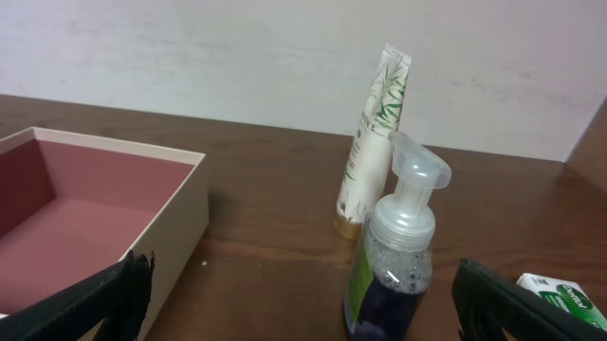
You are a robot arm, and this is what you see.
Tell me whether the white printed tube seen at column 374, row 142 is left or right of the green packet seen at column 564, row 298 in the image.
left

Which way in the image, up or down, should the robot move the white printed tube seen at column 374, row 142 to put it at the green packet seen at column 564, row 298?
down

